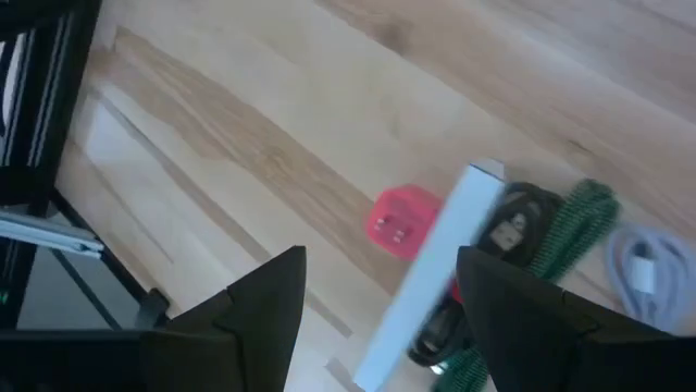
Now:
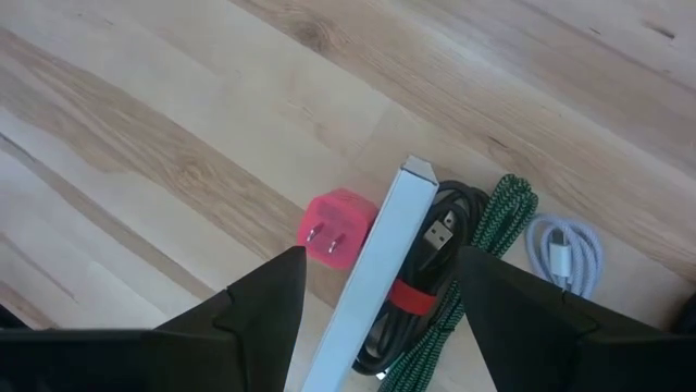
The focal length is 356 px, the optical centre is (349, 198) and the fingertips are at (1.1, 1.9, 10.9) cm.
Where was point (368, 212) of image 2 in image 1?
[435, 208]
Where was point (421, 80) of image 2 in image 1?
[501, 80]
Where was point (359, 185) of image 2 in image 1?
[429, 182]
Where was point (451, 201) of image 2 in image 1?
[523, 203]
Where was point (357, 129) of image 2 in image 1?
[431, 126]
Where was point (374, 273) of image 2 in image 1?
[432, 268]
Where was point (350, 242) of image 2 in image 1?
[416, 234]
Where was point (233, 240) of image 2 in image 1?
[307, 225]
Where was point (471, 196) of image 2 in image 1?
[544, 199]
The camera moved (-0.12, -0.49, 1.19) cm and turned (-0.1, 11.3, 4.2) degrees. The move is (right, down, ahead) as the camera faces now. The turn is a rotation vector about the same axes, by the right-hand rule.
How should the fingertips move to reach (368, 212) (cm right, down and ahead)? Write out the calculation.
In image 1: (435, 208)
Lens distortion: small
With the camera's turn undone = (435, 208) rotated by (0.1, -11.3, -4.2) degrees = (364, 203)
Disparity in y = 203 - 212 = -9 px, too small to triangulate
Depth: about 18.7 cm
Right of the camera = (x - centre x) * depth / focal length = (368 - 349) * 18.7 / 356 = 1.0 cm
Down from the camera = (y - centre y) * depth / focal length = (212 - 198) * 18.7 / 356 = 0.7 cm
Offset = (right, down, depth) - fingertips = (1.0, 0.7, 18.7) - (1.1, 1.9, 10.9) = (-0.1, -1.2, 7.8) cm
Between the fingers? no
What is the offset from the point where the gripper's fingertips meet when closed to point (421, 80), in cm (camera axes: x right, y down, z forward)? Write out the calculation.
In image 1: (501, 80)
Lens distortion: small
With the camera's turn undone = (501, 80) rotated by (0.1, -11.3, -4.2) degrees = (415, 78)
Disparity in x = 415 - 421 = -6 px, too small to triangulate
Depth: about 20.3 cm
Right of the camera = (x - centre x) * depth / focal length = (421 - 349) * 20.3 / 356 = 4.1 cm
Down from the camera = (y - centre y) * depth / focal length = (80 - 198) * 20.3 / 356 = -6.7 cm
Offset = (right, down, depth) - fingertips = (4.1, -6.7, 20.3) - (1.1, 1.9, 10.9) = (3.0, -8.6, 9.4) cm
Between the fingers? no
